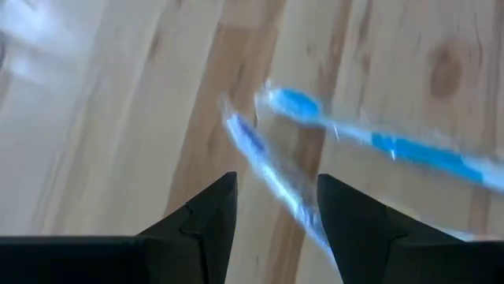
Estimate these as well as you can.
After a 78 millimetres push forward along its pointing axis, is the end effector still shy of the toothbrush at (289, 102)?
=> no
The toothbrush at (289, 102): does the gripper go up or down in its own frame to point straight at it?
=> up
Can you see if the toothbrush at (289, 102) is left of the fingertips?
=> no
